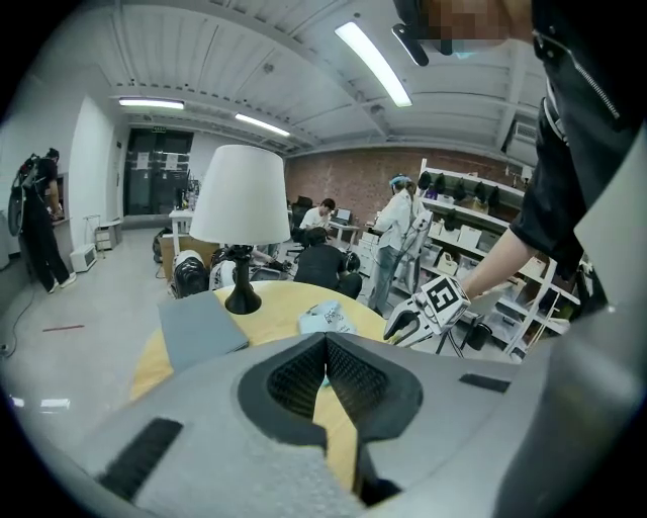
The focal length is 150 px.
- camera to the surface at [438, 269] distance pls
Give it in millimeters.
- roughly 1758 mm
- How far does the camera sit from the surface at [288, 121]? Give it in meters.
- roughly 2.916 m
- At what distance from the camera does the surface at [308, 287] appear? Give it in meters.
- roughly 0.542 m
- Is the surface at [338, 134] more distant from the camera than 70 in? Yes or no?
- yes
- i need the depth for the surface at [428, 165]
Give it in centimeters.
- roughly 216.7 cm
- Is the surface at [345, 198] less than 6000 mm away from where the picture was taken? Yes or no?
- yes
